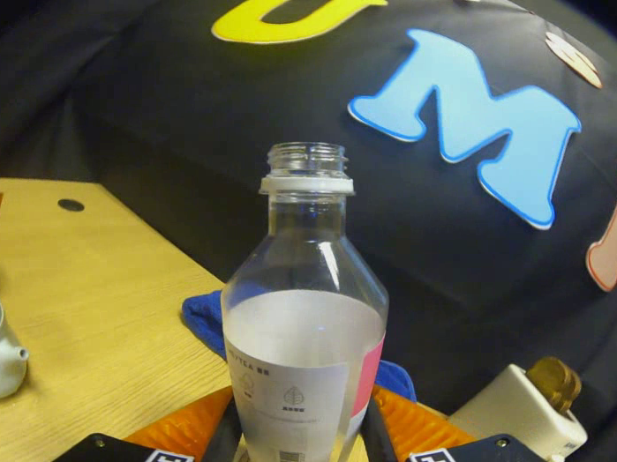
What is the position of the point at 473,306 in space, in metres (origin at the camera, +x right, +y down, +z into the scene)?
(0.230, 0.109, 0.322)

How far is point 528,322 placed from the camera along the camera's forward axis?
0.300 m

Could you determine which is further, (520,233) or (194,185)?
(194,185)

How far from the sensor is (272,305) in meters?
0.073

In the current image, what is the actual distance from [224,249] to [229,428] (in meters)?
0.345

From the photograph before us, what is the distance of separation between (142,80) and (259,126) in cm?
35.9

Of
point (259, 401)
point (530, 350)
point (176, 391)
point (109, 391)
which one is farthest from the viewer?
point (530, 350)

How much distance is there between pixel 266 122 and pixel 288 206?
13.90 inches

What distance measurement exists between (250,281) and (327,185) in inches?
1.55

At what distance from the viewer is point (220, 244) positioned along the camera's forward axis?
40.8cm

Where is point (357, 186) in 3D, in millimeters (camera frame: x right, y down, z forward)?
(62, -66, 354)

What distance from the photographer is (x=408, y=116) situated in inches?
13.27

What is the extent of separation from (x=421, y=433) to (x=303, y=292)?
7.9 cm

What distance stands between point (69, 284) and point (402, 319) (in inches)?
16.97

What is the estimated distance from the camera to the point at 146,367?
195 mm

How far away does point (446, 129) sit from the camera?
1.069 feet

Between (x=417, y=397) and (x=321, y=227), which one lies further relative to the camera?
(x=417, y=397)

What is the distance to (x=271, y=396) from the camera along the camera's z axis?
0.067 metres

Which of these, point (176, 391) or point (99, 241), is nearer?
point (176, 391)

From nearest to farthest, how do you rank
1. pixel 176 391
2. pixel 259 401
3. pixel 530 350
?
pixel 259 401
pixel 176 391
pixel 530 350

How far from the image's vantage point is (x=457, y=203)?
1.068 feet

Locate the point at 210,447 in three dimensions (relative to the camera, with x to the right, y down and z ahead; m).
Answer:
(-0.034, 0.083, 0.063)

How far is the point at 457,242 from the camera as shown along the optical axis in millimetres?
326
